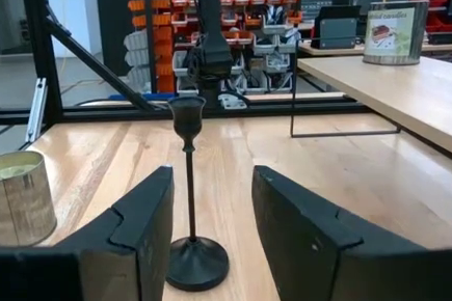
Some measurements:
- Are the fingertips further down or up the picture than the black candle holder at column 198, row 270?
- up
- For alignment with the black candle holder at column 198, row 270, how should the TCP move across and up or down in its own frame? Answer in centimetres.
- 0.8 cm to the right, 18.3 cm down
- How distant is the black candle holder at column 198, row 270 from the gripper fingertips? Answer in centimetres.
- 23.4 cm
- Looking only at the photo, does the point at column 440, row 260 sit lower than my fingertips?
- yes
